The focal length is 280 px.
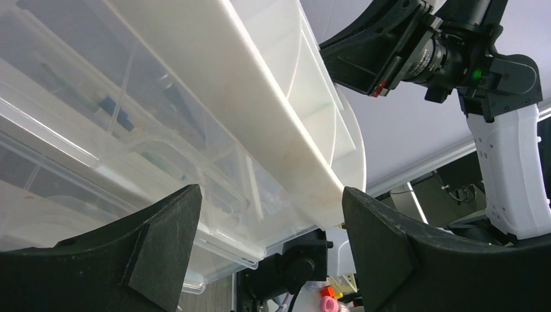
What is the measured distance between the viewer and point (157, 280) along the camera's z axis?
3.76 inches

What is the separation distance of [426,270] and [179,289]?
0.315 ft

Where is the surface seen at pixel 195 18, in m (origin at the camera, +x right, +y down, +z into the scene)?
(-0.027, -0.047, 0.095)

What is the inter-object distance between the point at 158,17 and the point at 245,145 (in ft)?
0.216

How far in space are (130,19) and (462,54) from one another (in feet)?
1.186

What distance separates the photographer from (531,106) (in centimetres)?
33.7

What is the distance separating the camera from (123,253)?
0.074 meters

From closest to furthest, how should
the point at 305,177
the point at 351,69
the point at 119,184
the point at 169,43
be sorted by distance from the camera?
the point at 169,43
the point at 119,184
the point at 305,177
the point at 351,69

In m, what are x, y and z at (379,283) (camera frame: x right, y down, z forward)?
(0.037, 0.044, 0.098)

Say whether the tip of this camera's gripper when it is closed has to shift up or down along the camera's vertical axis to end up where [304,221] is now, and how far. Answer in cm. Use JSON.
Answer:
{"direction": "down", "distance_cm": 3.2}

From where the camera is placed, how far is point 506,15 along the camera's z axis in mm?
622

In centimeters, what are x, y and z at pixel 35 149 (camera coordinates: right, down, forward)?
(-9.8, -0.3, 11.4)

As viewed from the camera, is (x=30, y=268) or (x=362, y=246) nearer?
(x=30, y=268)

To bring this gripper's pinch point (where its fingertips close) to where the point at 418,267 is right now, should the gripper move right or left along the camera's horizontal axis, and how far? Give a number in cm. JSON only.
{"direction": "right", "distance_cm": 4.0}

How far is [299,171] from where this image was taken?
0.158 m

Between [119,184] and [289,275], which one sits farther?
[289,275]

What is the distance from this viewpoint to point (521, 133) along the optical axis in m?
0.347

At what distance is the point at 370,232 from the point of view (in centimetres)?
10.7

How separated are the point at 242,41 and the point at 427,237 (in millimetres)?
88

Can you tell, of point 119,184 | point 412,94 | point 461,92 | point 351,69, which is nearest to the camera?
point 119,184

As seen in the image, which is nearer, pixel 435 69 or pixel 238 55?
pixel 238 55

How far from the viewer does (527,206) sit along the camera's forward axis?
36.8 centimetres

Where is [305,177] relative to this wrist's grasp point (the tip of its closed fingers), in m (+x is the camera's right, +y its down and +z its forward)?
(0.021, -0.007, 0.012)

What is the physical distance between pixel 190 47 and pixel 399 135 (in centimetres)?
73.9

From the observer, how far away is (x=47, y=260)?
4.9 centimetres

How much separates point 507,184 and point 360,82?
0.249 meters

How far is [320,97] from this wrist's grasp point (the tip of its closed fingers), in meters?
0.111
